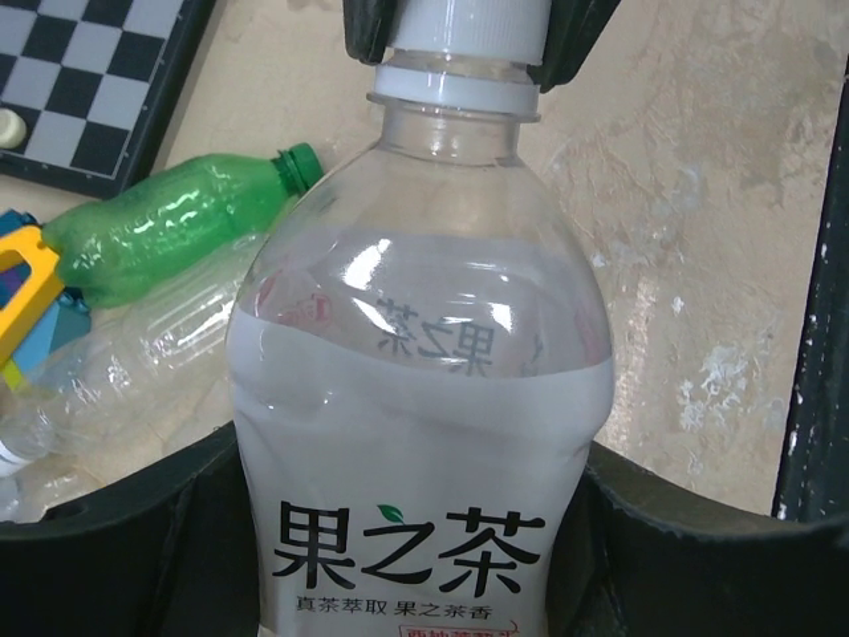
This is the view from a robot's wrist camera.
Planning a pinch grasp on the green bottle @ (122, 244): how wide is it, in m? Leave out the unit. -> 0.054
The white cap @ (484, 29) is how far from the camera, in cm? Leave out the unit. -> 7.9
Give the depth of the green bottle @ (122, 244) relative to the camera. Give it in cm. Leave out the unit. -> 29.0
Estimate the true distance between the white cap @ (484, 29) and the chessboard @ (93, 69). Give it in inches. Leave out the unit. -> 15.5
